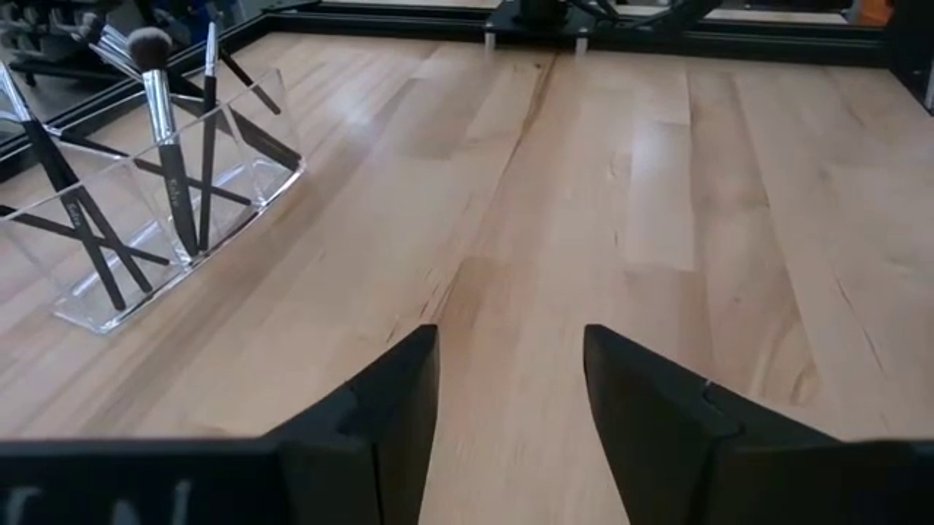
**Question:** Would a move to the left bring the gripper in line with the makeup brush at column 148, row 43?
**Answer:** Yes.

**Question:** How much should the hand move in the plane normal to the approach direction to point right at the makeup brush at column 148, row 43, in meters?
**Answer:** Left: 0.206 meters, up: 0.086 meters.

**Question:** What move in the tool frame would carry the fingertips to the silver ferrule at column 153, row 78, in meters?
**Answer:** Left: 0.203 meters, up: 0.066 meters, forward: 0.208 meters.

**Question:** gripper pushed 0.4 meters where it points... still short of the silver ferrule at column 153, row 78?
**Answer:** No.

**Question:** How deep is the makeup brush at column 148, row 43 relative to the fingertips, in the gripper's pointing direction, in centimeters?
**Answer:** About 21.5 centimeters.

